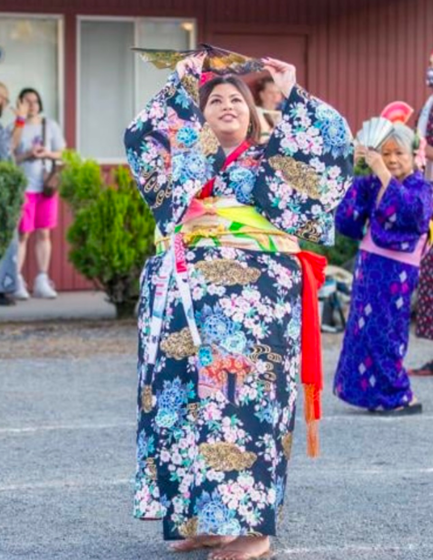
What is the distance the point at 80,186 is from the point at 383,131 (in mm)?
4949

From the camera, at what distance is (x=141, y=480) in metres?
6.06

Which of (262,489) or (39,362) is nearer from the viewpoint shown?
(262,489)

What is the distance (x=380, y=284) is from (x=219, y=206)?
3.22 meters

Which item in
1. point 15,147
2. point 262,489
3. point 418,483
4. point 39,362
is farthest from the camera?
point 15,147

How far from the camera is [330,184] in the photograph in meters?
6.21

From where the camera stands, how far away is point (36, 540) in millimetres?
6391

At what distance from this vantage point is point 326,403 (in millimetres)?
10062

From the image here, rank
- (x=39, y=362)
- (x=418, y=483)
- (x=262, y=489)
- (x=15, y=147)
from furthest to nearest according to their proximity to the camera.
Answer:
(x=15, y=147) > (x=39, y=362) > (x=418, y=483) > (x=262, y=489)

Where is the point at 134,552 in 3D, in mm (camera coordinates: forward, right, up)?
(6199, -297, -981)

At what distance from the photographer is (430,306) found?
11.2 m

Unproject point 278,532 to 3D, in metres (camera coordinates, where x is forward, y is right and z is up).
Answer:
(6.53, 0.23, -0.96)

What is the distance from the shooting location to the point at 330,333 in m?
13.3

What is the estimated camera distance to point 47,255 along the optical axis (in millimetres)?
15250

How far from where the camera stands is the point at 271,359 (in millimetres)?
5996

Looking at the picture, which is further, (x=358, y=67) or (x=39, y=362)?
(x=358, y=67)

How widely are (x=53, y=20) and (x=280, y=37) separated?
7.35 ft

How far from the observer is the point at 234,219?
611cm

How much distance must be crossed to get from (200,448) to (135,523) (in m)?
0.93

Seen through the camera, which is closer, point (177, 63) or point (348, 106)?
point (177, 63)

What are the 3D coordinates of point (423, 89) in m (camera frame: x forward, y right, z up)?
(17.23, 2.07, 1.90)

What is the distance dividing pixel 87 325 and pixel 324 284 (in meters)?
2.01

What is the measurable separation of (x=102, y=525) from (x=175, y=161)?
1505 millimetres
